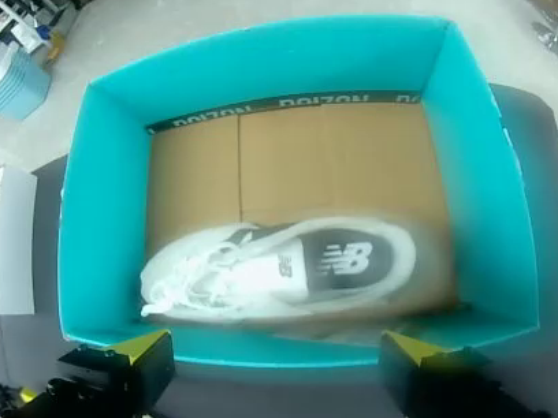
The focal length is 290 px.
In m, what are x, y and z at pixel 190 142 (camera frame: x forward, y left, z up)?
(0.383, 0.122, 0.094)

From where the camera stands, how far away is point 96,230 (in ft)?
0.883

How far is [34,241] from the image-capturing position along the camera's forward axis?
1.398 ft

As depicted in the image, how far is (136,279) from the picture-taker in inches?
12.95

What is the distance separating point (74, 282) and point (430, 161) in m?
0.420

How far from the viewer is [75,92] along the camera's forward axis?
166.7 centimetres

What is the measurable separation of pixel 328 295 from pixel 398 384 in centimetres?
14.5

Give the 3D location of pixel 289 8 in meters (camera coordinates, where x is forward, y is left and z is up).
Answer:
(1.418, -0.059, 1.196)

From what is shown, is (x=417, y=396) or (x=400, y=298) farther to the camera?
(x=400, y=298)

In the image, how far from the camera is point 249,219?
1.134 feet

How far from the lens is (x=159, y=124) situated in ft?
1.256

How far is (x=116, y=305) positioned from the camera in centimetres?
28.4

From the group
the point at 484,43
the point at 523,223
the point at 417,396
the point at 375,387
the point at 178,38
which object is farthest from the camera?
the point at 178,38

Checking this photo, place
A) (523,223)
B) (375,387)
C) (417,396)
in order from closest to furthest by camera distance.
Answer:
1. (417,396)
2. (523,223)
3. (375,387)

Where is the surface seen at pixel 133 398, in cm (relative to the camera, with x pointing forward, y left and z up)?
(6.8, 4.6, -5.8)

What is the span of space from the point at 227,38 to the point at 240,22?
1.560 meters

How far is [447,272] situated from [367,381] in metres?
0.160

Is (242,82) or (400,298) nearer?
(400,298)

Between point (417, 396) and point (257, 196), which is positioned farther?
point (257, 196)

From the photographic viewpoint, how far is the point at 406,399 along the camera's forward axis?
7.3cm

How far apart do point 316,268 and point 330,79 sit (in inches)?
8.68

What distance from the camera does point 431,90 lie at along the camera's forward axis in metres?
0.298

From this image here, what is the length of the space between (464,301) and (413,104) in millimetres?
256
